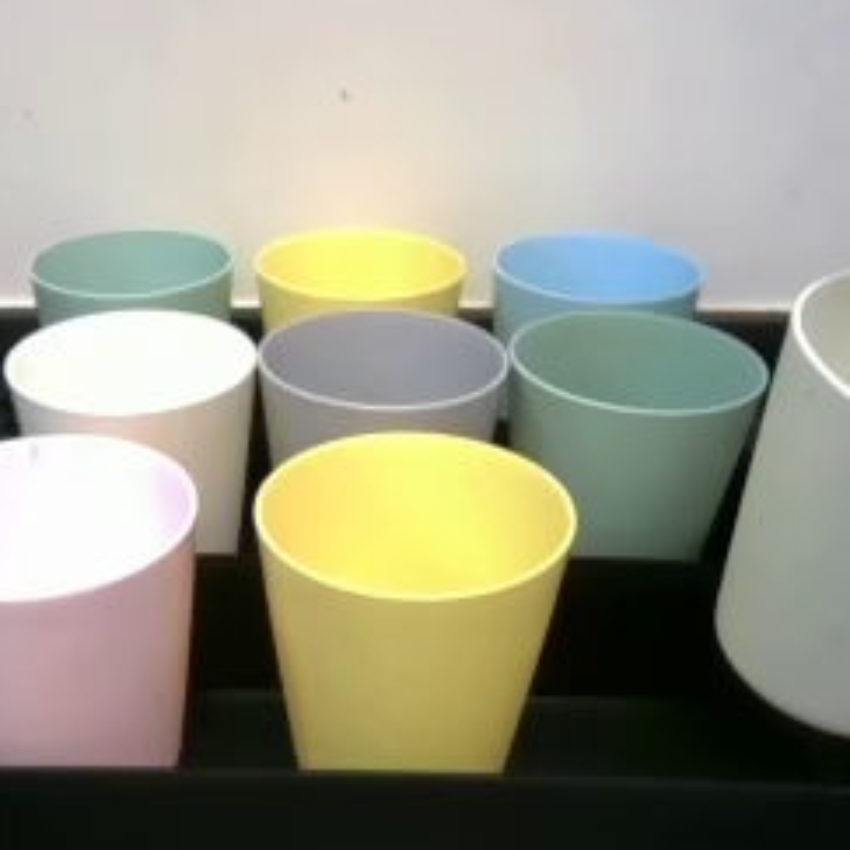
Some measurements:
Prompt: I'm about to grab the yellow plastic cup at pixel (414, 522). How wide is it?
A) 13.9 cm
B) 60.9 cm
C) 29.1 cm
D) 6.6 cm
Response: D

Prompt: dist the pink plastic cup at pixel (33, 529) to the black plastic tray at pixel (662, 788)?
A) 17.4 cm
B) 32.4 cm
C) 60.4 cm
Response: A

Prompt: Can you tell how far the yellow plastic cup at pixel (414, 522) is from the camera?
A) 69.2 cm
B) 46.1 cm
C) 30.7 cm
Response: C

